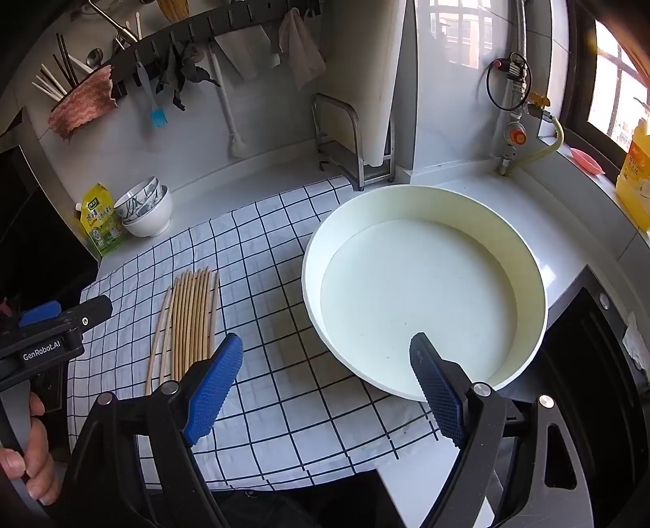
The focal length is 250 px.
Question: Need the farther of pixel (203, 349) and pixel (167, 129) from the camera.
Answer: pixel (167, 129)

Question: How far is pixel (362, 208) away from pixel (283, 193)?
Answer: 173 millimetres

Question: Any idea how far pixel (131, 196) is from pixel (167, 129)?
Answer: 170 millimetres

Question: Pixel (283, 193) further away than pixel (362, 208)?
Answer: yes

